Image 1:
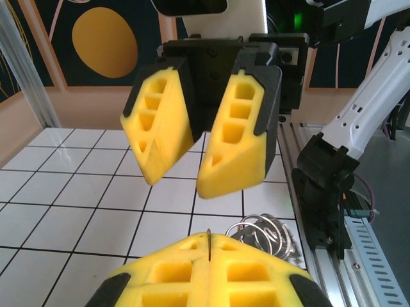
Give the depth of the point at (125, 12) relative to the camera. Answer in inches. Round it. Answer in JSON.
{"value_in": 24}

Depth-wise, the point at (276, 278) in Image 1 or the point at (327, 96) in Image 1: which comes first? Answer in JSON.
{"value": "point at (276, 278) in Image 1"}

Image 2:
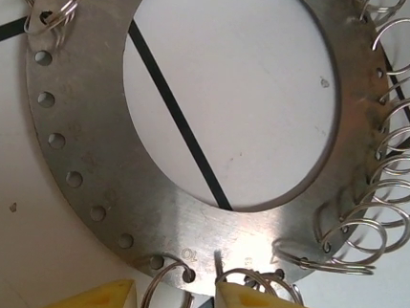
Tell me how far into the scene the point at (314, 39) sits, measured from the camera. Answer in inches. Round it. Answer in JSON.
{"value_in": 6}

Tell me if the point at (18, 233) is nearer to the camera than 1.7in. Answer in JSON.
{"value": false}

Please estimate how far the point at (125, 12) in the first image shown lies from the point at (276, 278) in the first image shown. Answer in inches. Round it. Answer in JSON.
{"value_in": 28}

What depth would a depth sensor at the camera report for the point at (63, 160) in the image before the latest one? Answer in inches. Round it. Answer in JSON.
{"value_in": 25}

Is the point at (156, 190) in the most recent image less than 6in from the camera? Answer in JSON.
{"value": true}

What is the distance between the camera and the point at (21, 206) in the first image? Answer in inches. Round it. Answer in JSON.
{"value_in": 21}

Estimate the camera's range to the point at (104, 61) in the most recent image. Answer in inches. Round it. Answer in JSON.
{"value_in": 4}

